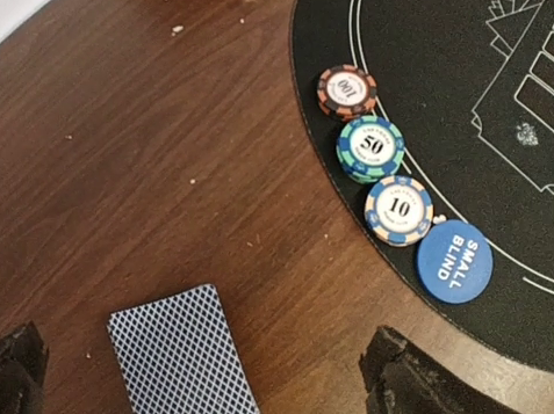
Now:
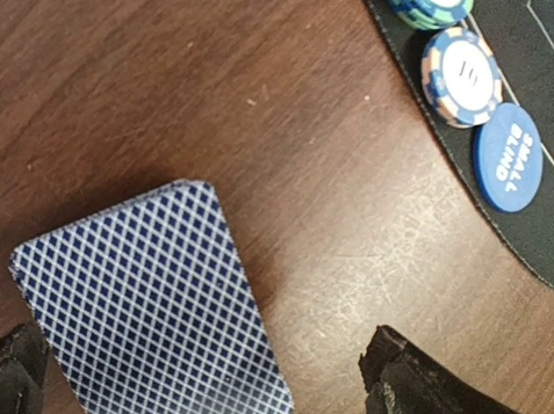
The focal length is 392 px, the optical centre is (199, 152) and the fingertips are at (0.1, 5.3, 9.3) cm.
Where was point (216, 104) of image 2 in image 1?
[229, 246]
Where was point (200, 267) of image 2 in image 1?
[206, 330]
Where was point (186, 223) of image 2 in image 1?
[200, 305]
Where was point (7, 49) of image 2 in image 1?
[118, 215]
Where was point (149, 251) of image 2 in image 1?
[180, 320]
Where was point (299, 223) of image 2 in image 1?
[278, 314]
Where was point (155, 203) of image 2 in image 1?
[185, 295]
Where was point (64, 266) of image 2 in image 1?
[136, 325]
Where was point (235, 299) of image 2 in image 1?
[224, 350]
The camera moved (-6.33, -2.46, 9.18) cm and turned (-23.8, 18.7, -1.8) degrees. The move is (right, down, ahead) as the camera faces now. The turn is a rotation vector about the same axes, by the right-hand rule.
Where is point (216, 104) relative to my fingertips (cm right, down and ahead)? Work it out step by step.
In image 1: (229, 246)
Lens distortion: small
Without the rotation = (229, 246) rotated by (23.8, -18.7, 1.8) degrees = (97, 78)
Shift in x = 97 − 216 = -119 px
Pixels from centre = 97 − 199 = -102 px
Depth = (focal length × move right − pixels from centre × move ahead) ÷ shift = (392 × (-6.33) − (-102) × 9.18) ÷ (-119) = (-2481.36 − (-936.36)) ÷ (-119) = -1545 ÷ (-119) = 13.0 cm
Right of the camera = (x − centre x) × depth ÷ focal length = (216 − 199) × 13.0 ÷ 392 = 0.6 cm
Down from the camera = (y − centre y) × depth ÷ focal length = (104 − 152) × 13.0 ÷ 392 = -1.6 cm
From the fingertips = (right, down, depth) − fingertips = (0.6, -1.6, 13.0) − (0.1, 5.3, 9.3) = (0.5, -6.9, 3.7) cm
Between the fingers? no
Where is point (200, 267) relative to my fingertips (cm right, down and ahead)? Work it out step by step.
In image 1: (206, 330)
Lens distortion: large, but it has little effect on this depth
Without the rotation = (206, 330) rotated by (23.8, -18.7, 1.8) degrees = (75, 157)
Shift in x = 75 − 200 = -125 px
Pixels from centre = 75 − 199 = -124 px
Depth = (focal length × move right − pixels from centre × move ahead) ÷ shift = (392 × (-6.33) − (-124) × 9.18) ÷ (-125) = (-2481.36 − (-1138.32)) ÷ (-125) = -1343.04 ÷ (-125) = 10.7 cm
Right of the camera = (x − centre x) × depth ÷ focal length = (200 − 199) × 10.7 ÷ 392 = 0.0 cm
Down from the camera = (y − centre y) × depth ÷ focal length = (267 − 152) × 10.7 ÷ 392 = 3.1 cm
From the fingertips = (right, down, depth) − fingertips = (0.0, 3.1, 10.7) − (0.1, 5.3, 9.3) = (-0.1, -2.2, 1.4) cm
Between the fingers? no
